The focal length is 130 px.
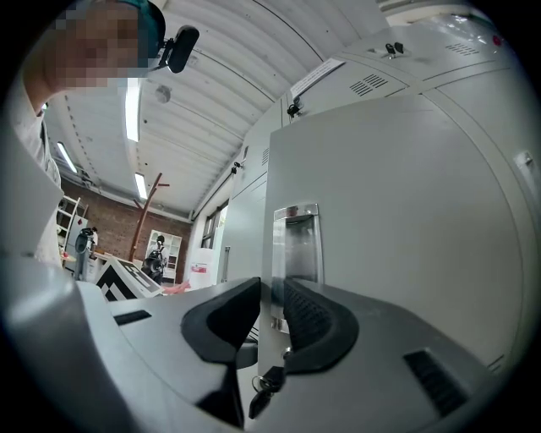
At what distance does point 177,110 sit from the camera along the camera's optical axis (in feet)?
3.931

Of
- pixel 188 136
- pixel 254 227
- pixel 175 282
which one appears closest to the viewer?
pixel 254 227

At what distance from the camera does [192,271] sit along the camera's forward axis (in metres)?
1.196

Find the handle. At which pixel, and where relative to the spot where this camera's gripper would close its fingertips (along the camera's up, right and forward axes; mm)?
[296, 240], offset (29, 30, 9)

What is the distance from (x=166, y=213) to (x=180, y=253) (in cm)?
136.9

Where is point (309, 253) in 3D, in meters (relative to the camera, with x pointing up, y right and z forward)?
(-0.034, 0.035, 0.109)

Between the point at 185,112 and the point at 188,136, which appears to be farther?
the point at 188,136

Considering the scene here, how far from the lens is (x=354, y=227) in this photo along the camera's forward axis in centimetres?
10.0

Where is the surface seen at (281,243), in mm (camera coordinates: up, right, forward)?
(-27, 10, 119)

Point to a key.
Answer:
(269, 382)

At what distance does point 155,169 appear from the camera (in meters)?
2.186

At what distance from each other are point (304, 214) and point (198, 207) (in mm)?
4219

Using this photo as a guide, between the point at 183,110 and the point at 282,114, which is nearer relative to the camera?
the point at 282,114

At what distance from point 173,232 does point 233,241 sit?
448.2cm

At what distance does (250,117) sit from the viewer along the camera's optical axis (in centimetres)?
145.6

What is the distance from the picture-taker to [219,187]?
8.497ft

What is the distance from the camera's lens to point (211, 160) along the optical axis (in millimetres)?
2134

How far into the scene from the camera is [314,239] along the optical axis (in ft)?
0.362

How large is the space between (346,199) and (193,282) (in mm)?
1554
